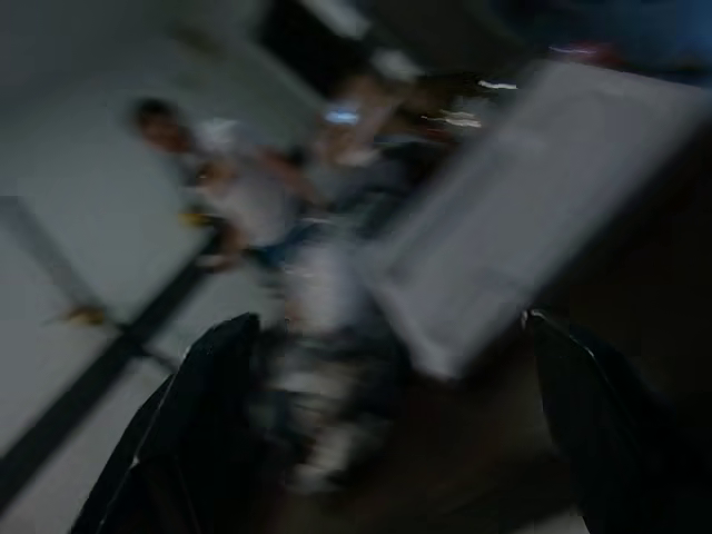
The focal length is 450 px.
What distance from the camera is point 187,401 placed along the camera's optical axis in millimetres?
76

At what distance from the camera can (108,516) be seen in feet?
0.21

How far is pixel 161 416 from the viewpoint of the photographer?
73mm

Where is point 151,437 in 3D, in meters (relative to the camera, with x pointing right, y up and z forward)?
(-0.031, -0.027, 0.069)

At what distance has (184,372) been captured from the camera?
0.08m

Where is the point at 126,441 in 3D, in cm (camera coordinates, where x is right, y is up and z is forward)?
(-3.6, -2.9, 7.2)

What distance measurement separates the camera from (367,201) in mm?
539

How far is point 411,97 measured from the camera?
3.056 ft

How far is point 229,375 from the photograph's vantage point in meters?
0.09

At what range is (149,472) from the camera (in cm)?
6.6

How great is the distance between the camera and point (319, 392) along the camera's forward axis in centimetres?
39.8

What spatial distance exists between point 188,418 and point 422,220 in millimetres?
377

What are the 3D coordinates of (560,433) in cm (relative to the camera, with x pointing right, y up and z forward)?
(4.4, -3.7, 9.5)
